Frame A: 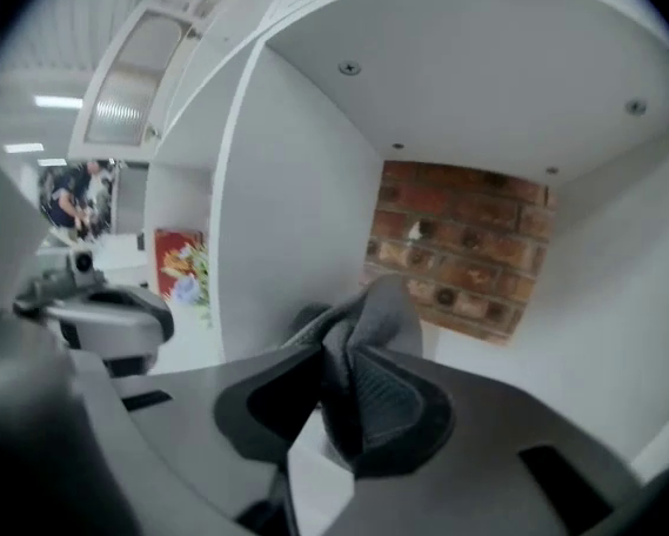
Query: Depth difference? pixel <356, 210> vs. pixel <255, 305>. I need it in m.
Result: 0.085
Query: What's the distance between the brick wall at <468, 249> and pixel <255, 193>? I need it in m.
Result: 0.330
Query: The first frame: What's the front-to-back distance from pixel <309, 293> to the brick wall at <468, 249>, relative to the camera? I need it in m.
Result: 0.082
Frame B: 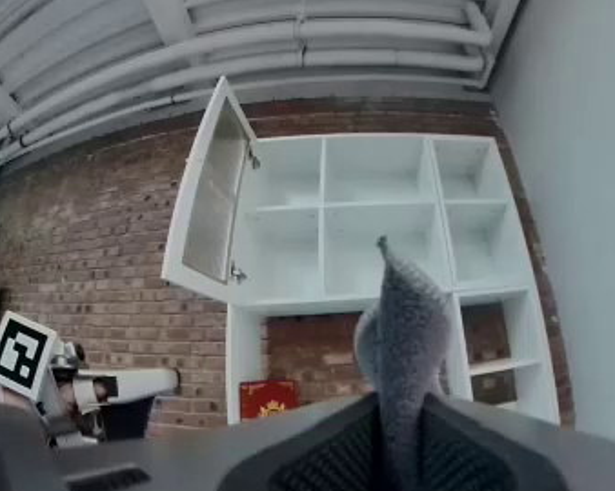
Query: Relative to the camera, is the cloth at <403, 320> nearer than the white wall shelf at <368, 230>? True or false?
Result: true
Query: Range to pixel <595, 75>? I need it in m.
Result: 0.548
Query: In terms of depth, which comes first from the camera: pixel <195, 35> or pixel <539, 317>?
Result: pixel <539, 317>
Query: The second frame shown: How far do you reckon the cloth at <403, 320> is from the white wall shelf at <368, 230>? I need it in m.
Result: 1.007
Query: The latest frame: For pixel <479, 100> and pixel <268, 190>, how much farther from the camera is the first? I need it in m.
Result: 0.223
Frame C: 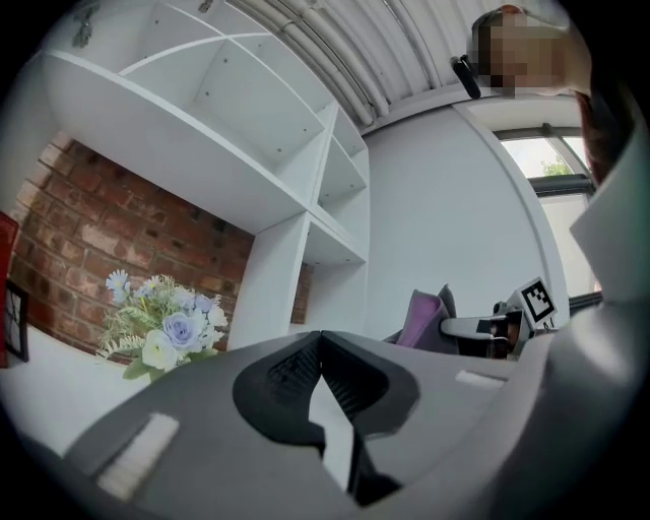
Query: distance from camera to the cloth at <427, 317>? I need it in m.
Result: 0.203
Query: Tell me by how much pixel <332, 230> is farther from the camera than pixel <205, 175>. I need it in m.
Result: 0.137
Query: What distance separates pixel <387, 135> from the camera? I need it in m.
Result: 1.140
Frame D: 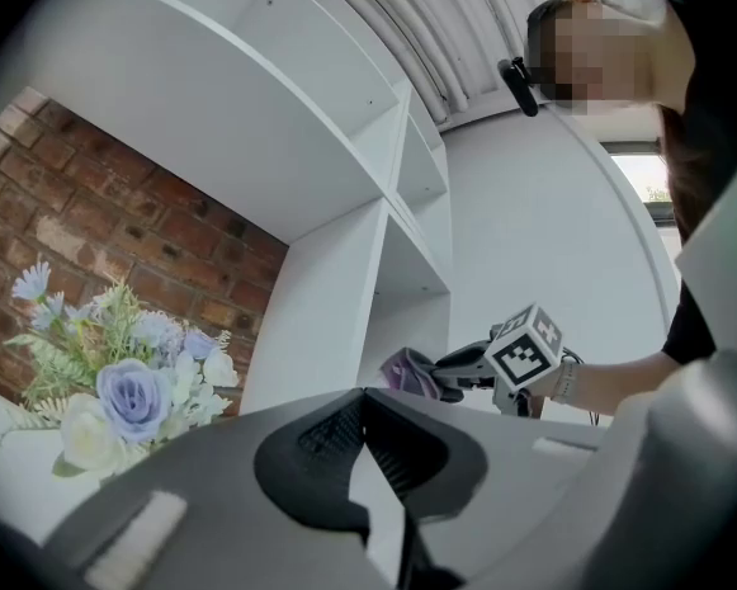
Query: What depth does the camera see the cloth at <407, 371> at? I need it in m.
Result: 0.330
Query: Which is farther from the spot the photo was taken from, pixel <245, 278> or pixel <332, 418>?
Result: pixel <245, 278>
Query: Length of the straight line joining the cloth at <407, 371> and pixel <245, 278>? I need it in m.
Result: 0.371
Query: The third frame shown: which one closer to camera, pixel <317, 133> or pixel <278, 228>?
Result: pixel <278, 228>
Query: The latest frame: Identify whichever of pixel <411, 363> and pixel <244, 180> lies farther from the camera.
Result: pixel <411, 363>
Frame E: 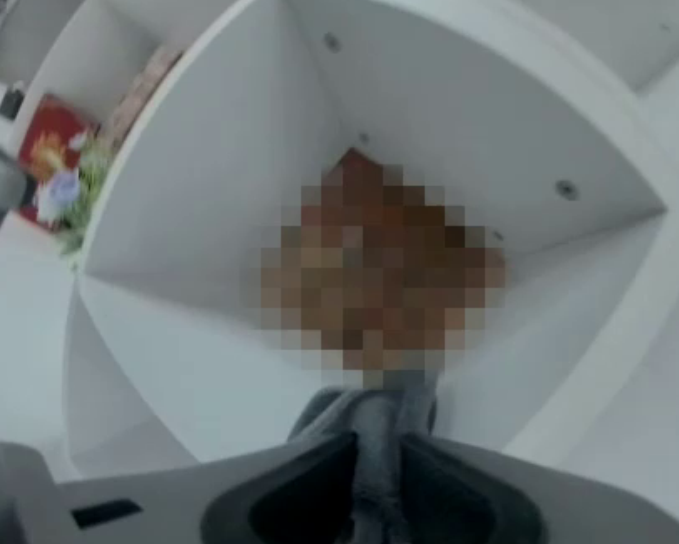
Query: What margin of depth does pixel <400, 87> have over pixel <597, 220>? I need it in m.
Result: 0.053
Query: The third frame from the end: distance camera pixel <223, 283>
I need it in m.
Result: 0.419
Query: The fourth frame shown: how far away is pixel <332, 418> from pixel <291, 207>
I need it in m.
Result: 0.282
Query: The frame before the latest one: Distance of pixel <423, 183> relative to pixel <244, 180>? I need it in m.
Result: 0.477
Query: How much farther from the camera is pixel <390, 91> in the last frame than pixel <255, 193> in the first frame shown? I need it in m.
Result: 0.063
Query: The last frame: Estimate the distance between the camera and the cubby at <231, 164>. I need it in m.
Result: 0.210
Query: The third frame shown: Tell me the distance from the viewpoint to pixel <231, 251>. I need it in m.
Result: 0.446
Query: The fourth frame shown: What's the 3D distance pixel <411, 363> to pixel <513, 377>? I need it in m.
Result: 0.176
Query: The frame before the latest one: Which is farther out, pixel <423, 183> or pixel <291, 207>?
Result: pixel <423, 183>
